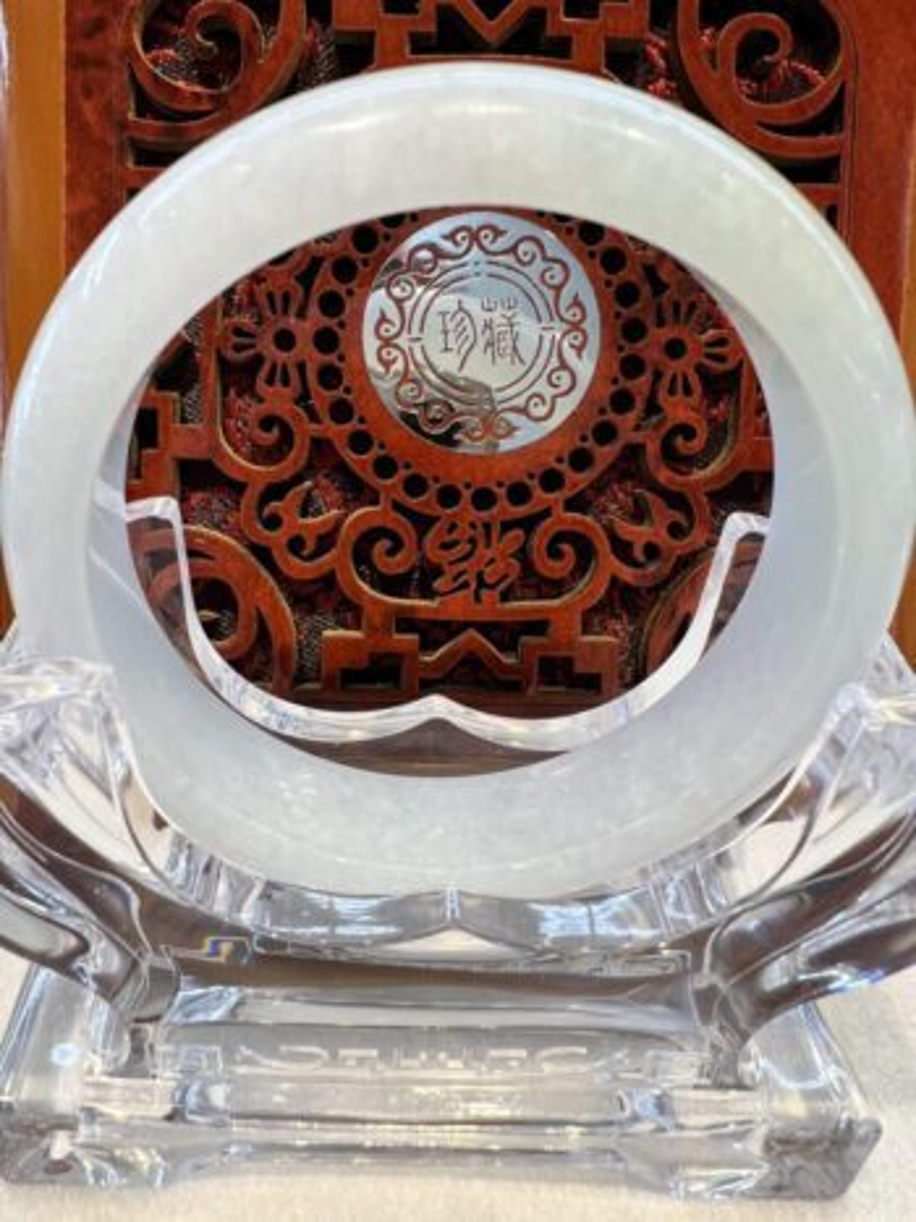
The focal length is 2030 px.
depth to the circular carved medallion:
238 mm
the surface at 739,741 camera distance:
168 mm
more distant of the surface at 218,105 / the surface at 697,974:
the surface at 218,105
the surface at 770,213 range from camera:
152 mm
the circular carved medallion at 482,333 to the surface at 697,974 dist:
101 mm
